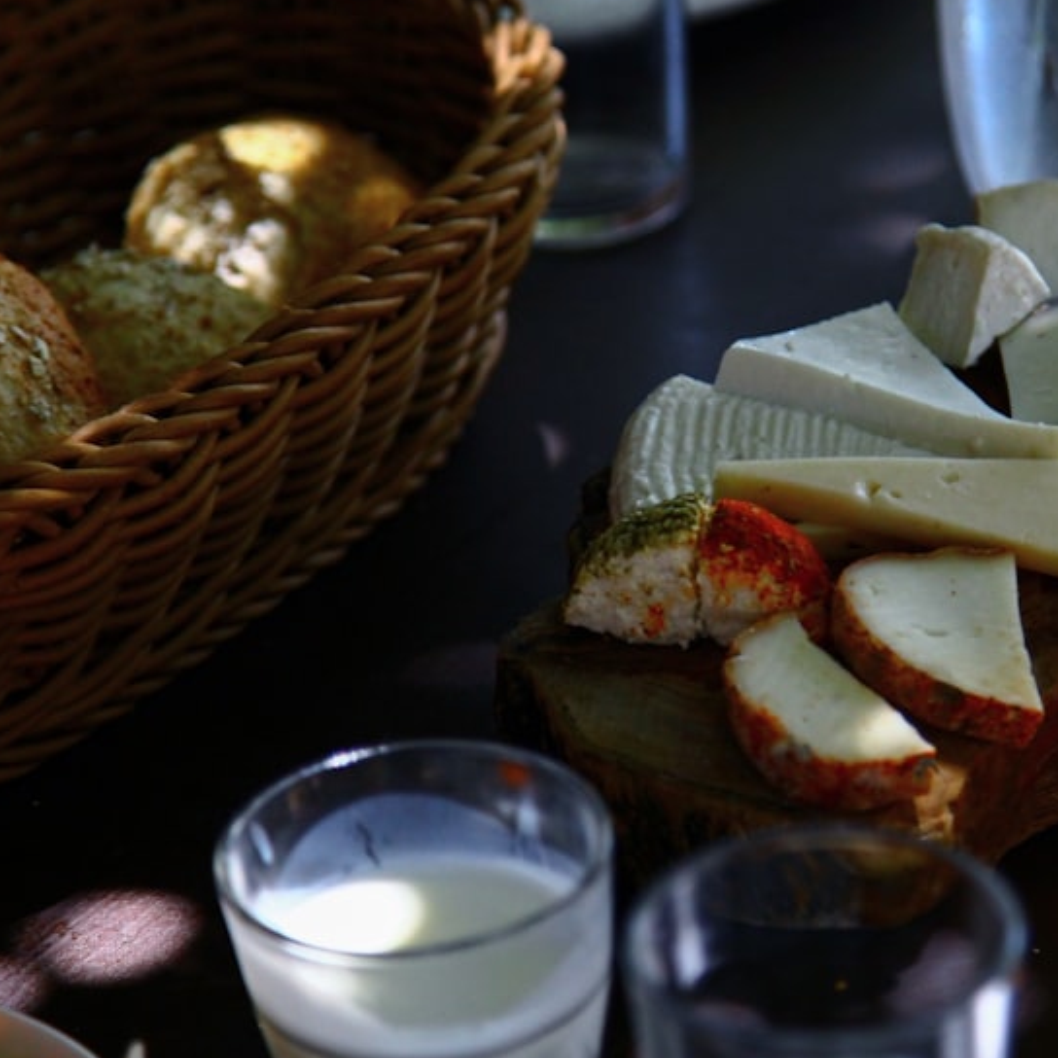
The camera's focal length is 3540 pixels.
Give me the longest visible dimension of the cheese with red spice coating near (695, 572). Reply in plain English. Lengthwise, the cheese with red spice coating near (695, 572) comes in at around 5 cm.
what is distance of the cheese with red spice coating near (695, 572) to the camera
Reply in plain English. Relative to the camera, the cheese with red spice coating near (695, 572) sits at a depth of 71 cm.
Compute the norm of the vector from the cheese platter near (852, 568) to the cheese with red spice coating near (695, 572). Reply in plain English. A straight line from the cheese platter near (852, 568) to the cheese with red spice coating near (695, 572) would be 3 cm long.
